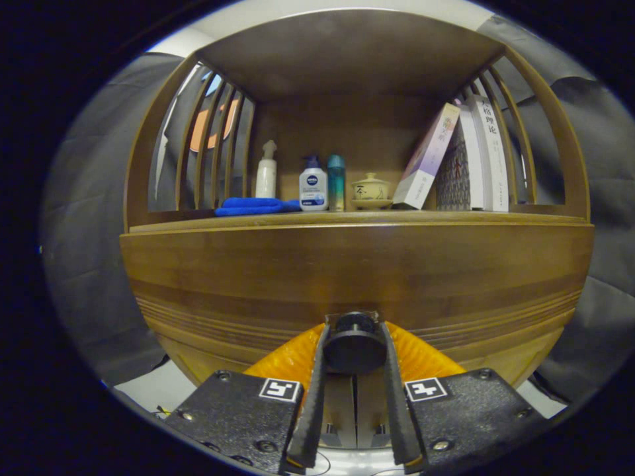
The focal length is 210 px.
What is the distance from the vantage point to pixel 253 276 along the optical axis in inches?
5.94

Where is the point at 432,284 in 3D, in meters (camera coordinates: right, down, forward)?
(0.077, 0.037, 0.127)

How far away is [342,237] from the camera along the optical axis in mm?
133

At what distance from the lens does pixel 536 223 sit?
99 millimetres

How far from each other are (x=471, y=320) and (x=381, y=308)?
0.266 ft

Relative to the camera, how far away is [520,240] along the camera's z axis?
0.105m

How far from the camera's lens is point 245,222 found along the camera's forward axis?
0.488 ft

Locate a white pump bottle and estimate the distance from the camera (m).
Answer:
(313, 185), 0.434 m

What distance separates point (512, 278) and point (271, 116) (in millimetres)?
627

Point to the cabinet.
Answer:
(147, 152)

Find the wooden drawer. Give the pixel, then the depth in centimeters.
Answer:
[352, 277], 13.7 centimeters

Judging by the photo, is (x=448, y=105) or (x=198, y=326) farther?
(x=448, y=105)

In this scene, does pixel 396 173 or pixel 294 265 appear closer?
pixel 294 265

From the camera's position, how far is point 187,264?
16.4cm

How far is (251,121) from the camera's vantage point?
46.3 cm

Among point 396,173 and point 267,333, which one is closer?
point 267,333

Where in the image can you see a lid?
(370, 180)

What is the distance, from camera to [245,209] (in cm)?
35.6

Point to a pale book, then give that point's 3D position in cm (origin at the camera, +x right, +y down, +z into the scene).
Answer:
(426, 157), at (15.3, -13.7, 26.1)

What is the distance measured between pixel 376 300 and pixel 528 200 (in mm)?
292

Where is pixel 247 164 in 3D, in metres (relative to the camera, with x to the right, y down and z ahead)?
(-0.185, -0.207, 0.487)

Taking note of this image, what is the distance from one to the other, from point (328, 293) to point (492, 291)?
0.128 meters

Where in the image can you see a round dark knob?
(354, 344)
